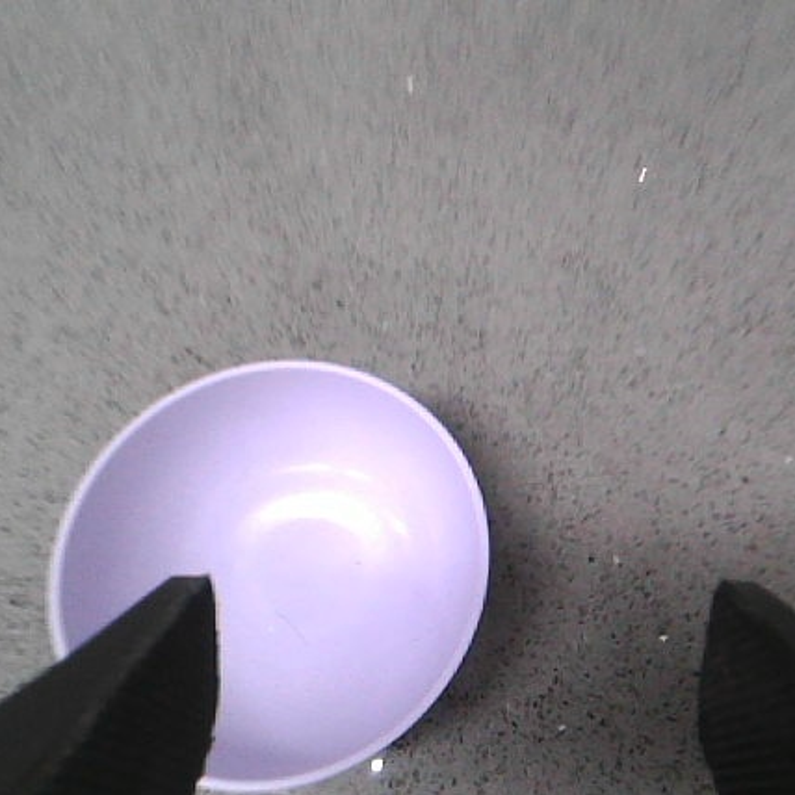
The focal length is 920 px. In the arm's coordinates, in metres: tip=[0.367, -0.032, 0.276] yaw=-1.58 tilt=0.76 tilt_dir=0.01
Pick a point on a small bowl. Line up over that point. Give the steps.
Small bowl: pixel (292, 482)
Where the gripper would land: (460, 745)
Error right in the picture ~ -0.061 m
Error up in the picture ~ 0.087 m
Picture right, in the arm's axes = (cos(yaw), sin(yaw)) = (cos(-1.58), sin(-1.58)) = (-0.009, -1.000)
Picture up, in the arm's axes = (-sin(yaw), cos(yaw)) = (1.000, -0.009)
Move = error right * picture right + error up * picture up = -0.061 * (-0.009, -1.000) + 0.087 * (1.000, -0.009) = (0.088, 0.060) m
New position = tip + move = (0.367, -0.032) + (0.088, 0.060) = (0.455, 0.028) m
Length of the move = sqrt(0.088**2 + 0.060**2) = 0.107 m
Already lined up (within 0.02 m)? 0.107 >= 0.02, so no
